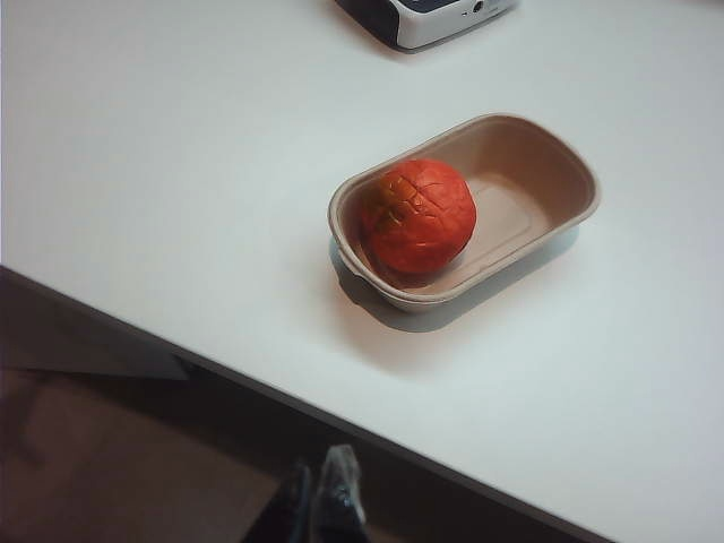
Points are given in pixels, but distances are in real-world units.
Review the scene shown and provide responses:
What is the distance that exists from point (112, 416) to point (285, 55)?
883 mm

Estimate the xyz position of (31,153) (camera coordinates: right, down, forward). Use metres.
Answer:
(-0.270, -0.093, 0.414)

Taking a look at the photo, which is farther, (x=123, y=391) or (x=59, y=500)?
(x=123, y=391)

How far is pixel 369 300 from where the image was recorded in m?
0.354

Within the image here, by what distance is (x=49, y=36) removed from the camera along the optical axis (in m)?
0.495

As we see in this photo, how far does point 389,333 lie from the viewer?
342 millimetres

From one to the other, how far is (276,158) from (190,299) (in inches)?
5.52

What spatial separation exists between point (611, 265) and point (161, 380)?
0.984m

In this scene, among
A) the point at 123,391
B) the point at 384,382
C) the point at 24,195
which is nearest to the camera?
the point at 384,382

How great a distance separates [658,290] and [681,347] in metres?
0.045

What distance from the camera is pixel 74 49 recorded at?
0.486 meters

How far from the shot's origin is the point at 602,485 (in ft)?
0.972

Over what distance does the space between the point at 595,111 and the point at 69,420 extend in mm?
1104

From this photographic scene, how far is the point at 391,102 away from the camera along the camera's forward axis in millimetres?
465

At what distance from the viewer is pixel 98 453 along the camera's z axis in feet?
3.369

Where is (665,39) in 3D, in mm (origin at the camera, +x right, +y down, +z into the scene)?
(308, -239, 535)

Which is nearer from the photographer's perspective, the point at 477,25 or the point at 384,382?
the point at 384,382

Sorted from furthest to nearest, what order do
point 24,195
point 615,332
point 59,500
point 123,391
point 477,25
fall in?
point 123,391 > point 59,500 > point 477,25 > point 24,195 > point 615,332

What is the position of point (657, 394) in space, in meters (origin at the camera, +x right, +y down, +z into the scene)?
(0.183, 0.079, 0.327)

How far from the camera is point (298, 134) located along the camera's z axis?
439mm

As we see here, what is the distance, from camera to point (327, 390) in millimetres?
319

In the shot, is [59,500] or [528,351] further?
[59,500]
